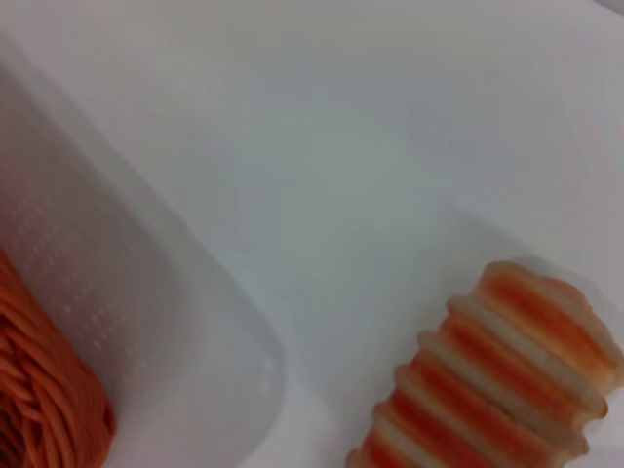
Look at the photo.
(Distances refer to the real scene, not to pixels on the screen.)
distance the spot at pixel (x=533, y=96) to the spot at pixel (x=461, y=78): 2.8 centimetres.
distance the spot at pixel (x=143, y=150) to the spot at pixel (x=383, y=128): 10.6 centimetres.
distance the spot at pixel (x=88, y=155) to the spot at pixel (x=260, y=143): 8.1 centimetres.
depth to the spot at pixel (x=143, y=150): 26.1 centimetres.
